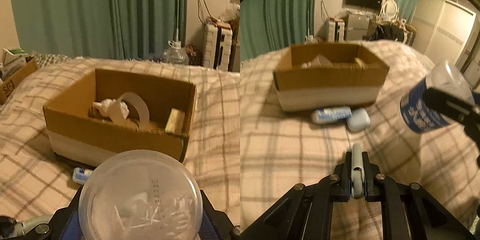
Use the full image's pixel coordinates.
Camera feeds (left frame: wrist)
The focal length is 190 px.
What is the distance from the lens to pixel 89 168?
0.30 meters

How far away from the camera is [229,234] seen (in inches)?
2.39

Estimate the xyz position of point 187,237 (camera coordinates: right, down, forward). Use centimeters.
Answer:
(3.2, 5.6, 7.7)

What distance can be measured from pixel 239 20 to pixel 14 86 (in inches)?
76.01

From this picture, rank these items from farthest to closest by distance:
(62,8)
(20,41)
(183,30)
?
1. (183,30)
2. (62,8)
3. (20,41)

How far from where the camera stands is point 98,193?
0.302 feet

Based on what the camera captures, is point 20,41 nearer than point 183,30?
Yes

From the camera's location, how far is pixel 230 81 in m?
0.43

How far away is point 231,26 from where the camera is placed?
159.2cm

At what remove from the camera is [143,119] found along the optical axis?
1.328 feet

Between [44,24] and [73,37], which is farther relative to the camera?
[73,37]

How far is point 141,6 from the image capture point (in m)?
2.06

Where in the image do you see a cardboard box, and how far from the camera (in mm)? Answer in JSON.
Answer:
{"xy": [117, 134], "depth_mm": 242}

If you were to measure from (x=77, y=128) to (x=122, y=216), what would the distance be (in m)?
0.19

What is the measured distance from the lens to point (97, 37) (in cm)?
195.8

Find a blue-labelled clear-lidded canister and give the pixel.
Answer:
[140, 212]

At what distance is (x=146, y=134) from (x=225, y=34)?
1.85 metres

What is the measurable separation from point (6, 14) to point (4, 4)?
5.8cm

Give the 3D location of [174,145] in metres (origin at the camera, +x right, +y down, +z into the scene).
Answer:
(0.065, 0.031, 0.225)
